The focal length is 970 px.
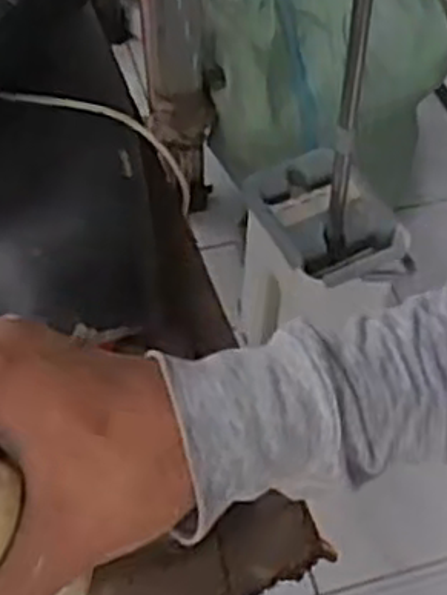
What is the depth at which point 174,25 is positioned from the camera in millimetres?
1429

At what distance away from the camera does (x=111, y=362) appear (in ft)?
1.16

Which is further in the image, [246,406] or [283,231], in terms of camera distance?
[283,231]

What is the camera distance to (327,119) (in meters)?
1.47

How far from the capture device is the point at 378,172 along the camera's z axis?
1758 millimetres

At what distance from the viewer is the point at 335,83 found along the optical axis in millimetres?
1487

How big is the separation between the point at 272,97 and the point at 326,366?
116.4 cm

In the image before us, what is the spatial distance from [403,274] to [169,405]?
0.98 meters

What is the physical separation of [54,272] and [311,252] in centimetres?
68.9

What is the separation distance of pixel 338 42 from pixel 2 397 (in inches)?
52.02

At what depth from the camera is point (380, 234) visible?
1.30 meters

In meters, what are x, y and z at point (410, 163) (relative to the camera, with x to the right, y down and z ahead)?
(0.348, -0.249, 1.782)

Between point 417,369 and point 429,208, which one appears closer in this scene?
point 417,369

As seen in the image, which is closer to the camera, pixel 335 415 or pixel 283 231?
pixel 335 415

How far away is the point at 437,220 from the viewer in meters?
1.72

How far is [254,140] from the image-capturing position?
1503 millimetres

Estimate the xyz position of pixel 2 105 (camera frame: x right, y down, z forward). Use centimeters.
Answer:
(-16.6, -14.4, 71.0)

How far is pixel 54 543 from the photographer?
12.46 inches

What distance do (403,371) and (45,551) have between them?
0.14m

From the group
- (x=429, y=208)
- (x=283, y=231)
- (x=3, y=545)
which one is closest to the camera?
(x=3, y=545)

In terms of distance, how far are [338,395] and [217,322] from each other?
38.7 cm

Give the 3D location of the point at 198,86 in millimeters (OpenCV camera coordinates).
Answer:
(-39, -335, 1509)

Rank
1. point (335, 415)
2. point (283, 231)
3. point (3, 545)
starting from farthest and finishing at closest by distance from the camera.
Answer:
1. point (283, 231)
2. point (335, 415)
3. point (3, 545)
